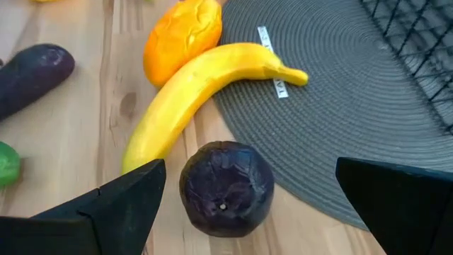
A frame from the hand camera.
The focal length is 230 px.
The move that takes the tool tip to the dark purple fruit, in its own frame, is 0.5 in left, 1.1 in down and 0.9 in forward.
